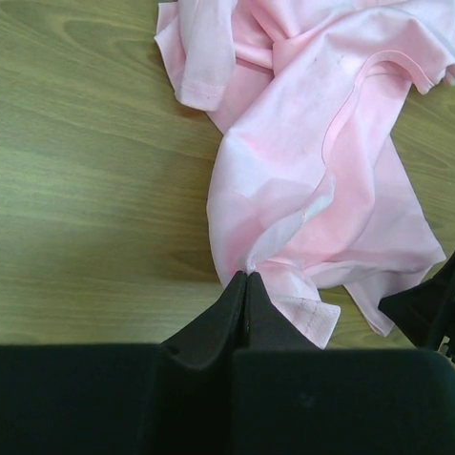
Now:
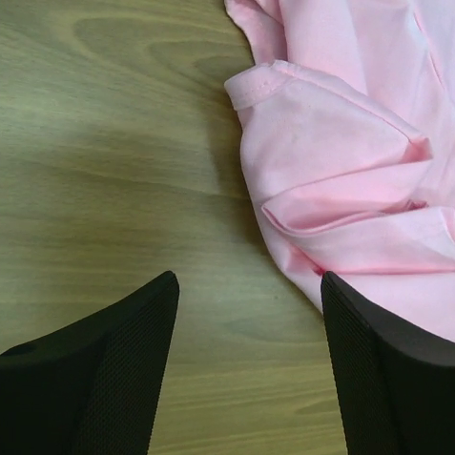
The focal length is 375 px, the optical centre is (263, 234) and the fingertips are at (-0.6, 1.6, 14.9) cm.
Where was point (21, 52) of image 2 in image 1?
[26, 37]
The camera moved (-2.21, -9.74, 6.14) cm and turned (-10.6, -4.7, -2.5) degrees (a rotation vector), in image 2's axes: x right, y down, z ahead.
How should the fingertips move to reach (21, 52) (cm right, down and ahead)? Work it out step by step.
Match in image 1: (26, 37)
Lens distortion: small
Corrected for the turn = (26, 37) rotated by (10.6, 4.7, 2.5) degrees = (52, -60)
Parallax in y = -60 - 52 = -112 px
Pixels from centre = -60 - 234 = -294 px
Depth = (focal length * move down - pixels from centre * move ahead) / parallax = (375 * (-9.74) - (-294) * 6.14) / (-112) = (-3652.5 - (-1805.16)) / (-112) = -1847.34 / (-112) = 16.5 cm
Right of the camera ≈ -10.8 cm
Down from the camera ≈ -8.1 cm
From the fingertips = (right, down, depth) - fingertips = (-10.8, -8.1, 16.5) - (-0.6, 1.6, 14.9) = (-10.2, -9.7, 1.6) cm
If I closed now, would that point be between the fingertips? no
